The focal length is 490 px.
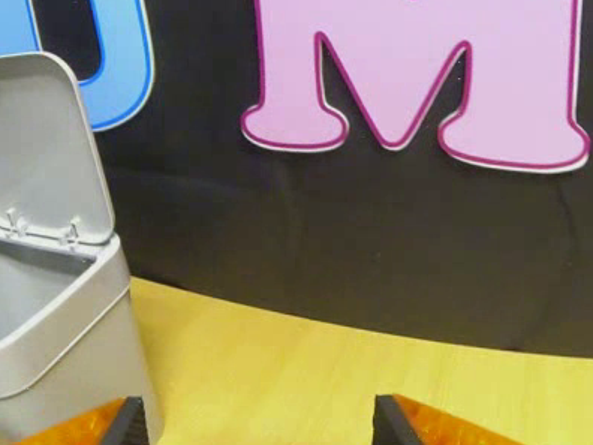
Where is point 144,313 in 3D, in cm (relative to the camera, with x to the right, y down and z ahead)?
(-25.2, 17.7, 76.2)

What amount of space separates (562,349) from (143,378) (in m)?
0.586

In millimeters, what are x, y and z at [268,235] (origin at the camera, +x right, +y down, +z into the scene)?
(-39, 22, 675)

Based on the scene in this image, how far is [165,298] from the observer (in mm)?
806

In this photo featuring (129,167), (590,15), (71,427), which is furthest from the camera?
(129,167)

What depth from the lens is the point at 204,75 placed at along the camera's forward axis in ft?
1.835

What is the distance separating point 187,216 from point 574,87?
55.7 cm

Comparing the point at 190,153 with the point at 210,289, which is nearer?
the point at 190,153

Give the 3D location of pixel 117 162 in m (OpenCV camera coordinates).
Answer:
(-0.271, -0.103, 0.686)

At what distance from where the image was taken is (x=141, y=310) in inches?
30.31

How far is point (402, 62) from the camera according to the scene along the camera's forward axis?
472mm

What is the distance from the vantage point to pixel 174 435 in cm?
53.5

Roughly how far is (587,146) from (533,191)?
89mm

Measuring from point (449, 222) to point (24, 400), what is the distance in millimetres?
501

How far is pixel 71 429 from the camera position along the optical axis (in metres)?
0.116

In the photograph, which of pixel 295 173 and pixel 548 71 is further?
pixel 295 173

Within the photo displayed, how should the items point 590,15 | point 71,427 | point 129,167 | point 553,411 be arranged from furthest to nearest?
point 129,167 > point 553,411 > point 590,15 > point 71,427

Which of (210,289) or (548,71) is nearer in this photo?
(548,71)

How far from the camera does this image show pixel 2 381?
29.0 centimetres

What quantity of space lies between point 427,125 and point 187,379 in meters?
0.491

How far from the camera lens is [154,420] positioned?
515mm

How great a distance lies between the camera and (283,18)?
1.585 feet

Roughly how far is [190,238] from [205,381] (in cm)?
25.0
